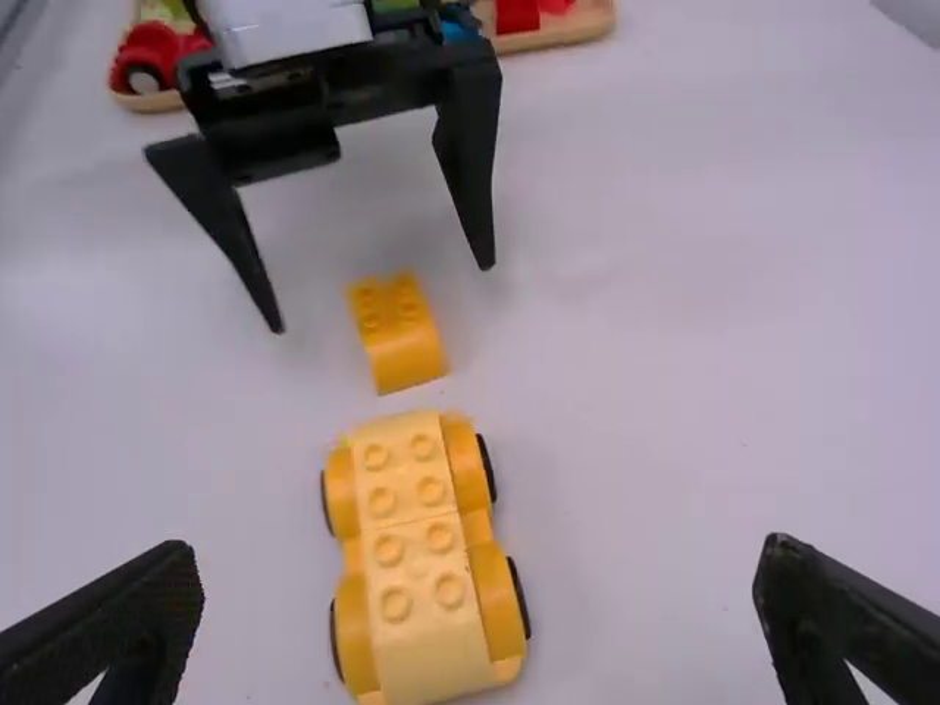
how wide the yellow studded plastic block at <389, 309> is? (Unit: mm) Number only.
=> 31
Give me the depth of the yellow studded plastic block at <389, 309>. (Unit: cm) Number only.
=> 25.8
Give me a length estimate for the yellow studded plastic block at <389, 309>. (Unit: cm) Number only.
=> 5.2
